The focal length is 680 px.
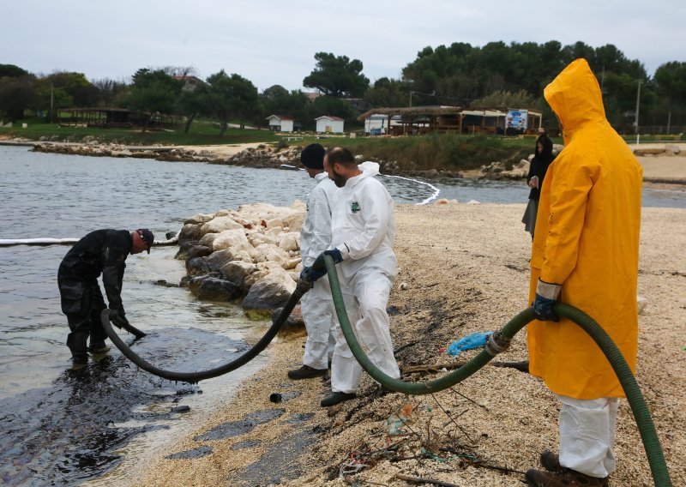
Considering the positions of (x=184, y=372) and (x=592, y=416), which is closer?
(x=592, y=416)

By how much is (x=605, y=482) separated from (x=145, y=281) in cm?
1029

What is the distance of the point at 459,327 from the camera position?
21.4 ft

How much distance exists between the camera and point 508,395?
4.77 metres

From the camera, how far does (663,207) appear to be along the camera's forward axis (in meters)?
25.1

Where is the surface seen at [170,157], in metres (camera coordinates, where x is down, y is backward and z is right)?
(-7.92, -62.12, -15.88)

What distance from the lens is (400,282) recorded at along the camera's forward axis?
950cm

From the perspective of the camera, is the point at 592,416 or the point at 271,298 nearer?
the point at 592,416

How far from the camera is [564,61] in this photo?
74812mm

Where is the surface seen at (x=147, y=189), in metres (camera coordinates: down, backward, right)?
(-2.80, -34.78, -10.04)

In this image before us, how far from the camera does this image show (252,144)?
6925cm

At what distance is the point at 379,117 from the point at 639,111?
28.8m

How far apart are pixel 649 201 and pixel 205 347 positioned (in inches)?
977

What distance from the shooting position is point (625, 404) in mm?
4676

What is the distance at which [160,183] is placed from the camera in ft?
125

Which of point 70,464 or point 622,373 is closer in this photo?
point 622,373

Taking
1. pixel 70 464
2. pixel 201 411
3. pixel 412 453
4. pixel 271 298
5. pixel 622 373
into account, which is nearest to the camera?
pixel 622 373

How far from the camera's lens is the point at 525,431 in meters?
4.27

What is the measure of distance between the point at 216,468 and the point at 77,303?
3219 mm

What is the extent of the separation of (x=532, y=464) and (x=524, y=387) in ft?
3.60

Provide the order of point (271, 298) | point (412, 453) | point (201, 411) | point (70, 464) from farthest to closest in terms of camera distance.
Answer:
point (271, 298) > point (201, 411) > point (70, 464) > point (412, 453)

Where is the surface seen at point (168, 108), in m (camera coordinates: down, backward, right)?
(-15.94, -79.81, -20.60)

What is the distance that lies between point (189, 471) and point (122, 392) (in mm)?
2113
